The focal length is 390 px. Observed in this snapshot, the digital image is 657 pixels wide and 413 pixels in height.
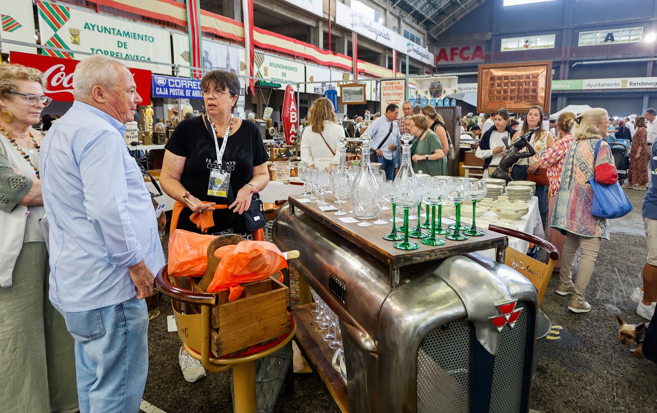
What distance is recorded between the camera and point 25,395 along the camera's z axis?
165cm

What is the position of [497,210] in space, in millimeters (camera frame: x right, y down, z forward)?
(1127, 27, 2586)

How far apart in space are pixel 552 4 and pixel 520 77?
76.4 ft

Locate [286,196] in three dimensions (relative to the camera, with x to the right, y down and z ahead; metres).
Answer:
(-0.47, -0.11, 4.29)

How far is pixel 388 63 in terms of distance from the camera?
20.5 metres

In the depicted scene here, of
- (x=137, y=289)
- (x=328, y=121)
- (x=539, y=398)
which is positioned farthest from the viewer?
(x=328, y=121)

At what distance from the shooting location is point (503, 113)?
4441 mm

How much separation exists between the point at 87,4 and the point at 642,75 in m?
27.1

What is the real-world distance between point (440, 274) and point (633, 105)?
28.6 meters

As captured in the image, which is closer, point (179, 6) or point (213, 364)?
point (213, 364)

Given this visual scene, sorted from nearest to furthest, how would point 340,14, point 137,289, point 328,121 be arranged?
point 137,289
point 328,121
point 340,14

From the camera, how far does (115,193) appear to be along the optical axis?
122 centimetres

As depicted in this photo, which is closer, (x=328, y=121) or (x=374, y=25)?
(x=328, y=121)

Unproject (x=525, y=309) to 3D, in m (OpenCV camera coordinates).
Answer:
(0.64, 0.34, 1.26)

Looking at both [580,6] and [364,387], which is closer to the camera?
[364,387]

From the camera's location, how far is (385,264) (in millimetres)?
1250

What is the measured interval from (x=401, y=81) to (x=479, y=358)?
706 centimetres

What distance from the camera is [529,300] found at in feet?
3.97

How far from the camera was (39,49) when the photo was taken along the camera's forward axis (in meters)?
6.39

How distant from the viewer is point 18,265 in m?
1.57

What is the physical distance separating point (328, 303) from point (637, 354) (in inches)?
86.4

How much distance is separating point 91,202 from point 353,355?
0.95 metres

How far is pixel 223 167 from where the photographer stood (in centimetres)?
204
